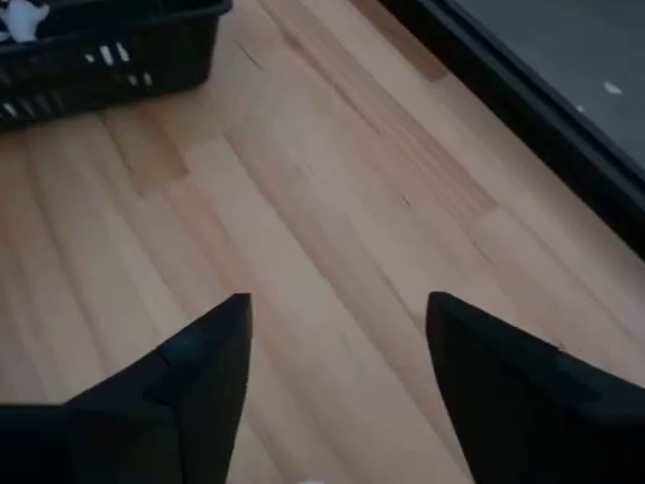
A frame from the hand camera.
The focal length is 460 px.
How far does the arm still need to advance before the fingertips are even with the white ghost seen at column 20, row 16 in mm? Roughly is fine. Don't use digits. one hundred seventy millimetres
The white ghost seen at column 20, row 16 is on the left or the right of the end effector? left
